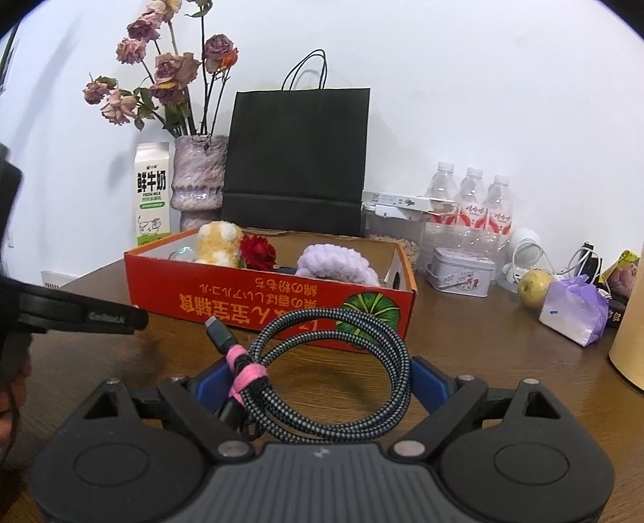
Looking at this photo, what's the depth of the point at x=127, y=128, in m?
Around 0.59 meters.
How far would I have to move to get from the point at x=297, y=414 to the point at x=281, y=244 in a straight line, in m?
Just about 0.40 meters.
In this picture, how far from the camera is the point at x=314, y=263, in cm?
Close to 29 centimeters.
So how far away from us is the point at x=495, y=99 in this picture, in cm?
Estimated at 45 centimeters.
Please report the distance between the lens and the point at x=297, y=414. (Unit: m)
Close to 0.11 meters.
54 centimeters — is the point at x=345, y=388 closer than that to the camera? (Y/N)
Y
